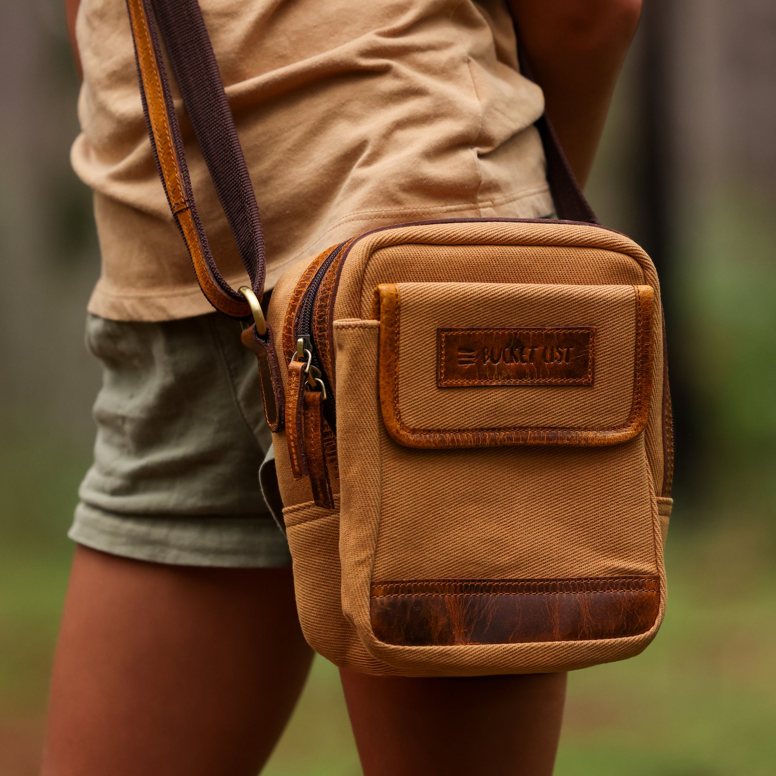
Prompt: The olive green shorts or the leather logo patch: which one is farther away from the camera? Answer in JSON.
Response: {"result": "olive green shorts"}

Prompt: Checking: how far is the brass d-ring from my camera right now? Give it in millimeters. Answer in JSON.
Response: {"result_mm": 801}

Prompt: Give me the depth of the surface at [170, 407]. Give it in millimeters. Answer in JSON.
Response: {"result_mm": 934}

Prompt: If you stretched a string from the brass d-ring at pixel [255, 309] straight to the surface at [563, 49], how long would it be? Give it in millimeters. Answer in JSON.
Response: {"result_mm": 301}

Prompt: Checking: how far is the distressed brown leather at pixel [512, 611] from my camera right now? Give it in millimeters. Answer in JSON.
Response: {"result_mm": 766}

Prompt: The front flap pocket — depth? Give it in millimeters. Answer in JSON.
Response: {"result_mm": 769}

